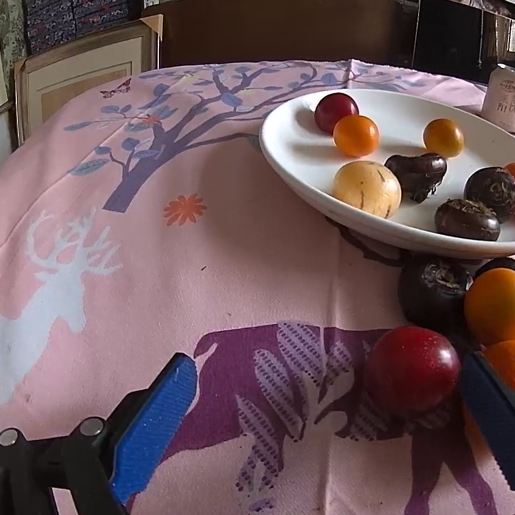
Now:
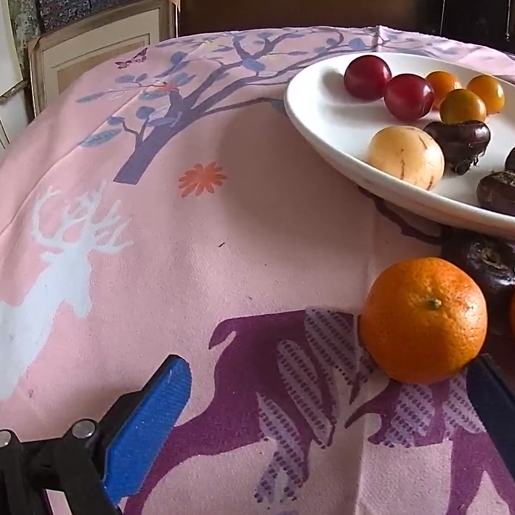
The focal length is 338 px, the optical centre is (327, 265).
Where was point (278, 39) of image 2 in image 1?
[255, 74]
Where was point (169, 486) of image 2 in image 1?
[159, 478]
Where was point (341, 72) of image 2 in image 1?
[312, 109]
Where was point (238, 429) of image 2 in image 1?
[220, 427]
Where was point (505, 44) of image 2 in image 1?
[475, 72]
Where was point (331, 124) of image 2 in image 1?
[300, 159]
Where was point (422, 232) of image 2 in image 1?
[382, 255]
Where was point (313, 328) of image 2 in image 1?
[285, 339]
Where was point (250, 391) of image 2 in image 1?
[230, 394]
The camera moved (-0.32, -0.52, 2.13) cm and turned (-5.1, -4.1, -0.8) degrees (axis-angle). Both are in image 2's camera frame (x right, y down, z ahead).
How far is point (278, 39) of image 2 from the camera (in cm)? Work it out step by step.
In image 1: (255, 74)
Lens distortion: too large to triangulate
Depth ≈ 40.0 cm
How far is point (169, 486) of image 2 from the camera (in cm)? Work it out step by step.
In image 1: (159, 478)
Lens distortion: too large to triangulate
Depth ≈ 9.3 cm
